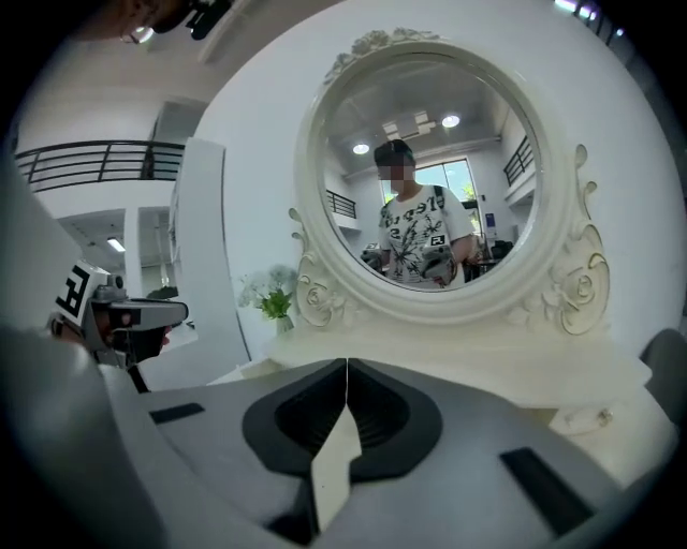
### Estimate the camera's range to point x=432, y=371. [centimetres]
Roughly 20.2 cm.

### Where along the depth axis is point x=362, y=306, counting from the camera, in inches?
Roughly 12.9 in.

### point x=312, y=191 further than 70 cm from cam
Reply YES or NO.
NO.

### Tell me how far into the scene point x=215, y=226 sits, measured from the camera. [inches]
Roughly 29.0 in.

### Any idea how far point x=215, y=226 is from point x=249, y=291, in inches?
Roughly 27.3 in.

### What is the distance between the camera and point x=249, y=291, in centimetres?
Roughly 36.4 cm.

